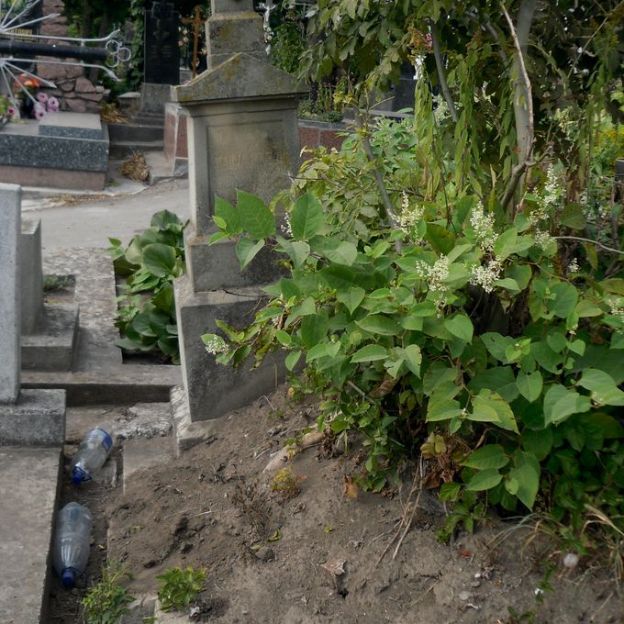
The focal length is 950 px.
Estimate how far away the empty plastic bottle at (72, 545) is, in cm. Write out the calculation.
Edges: (77, 503), (66, 587)
Physical span: about 31.5 cm
Span in the image = sqrt((77 - 66)^2 + (587 - 503)^2) = 85 px
Depth = focal length * physical span / span in the image = 950 * 31.5 / 85 = 352.1 cm
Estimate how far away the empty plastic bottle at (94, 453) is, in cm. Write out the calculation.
Edges: (104, 429), (74, 485)
Physical span: about 28.5 cm
Span in the image = sqrt((104 - 74)^2 + (485 - 429)^2) = 64 px
Depth = focal length * physical span / span in the image = 950 * 28.5 / 64 = 423.0 cm
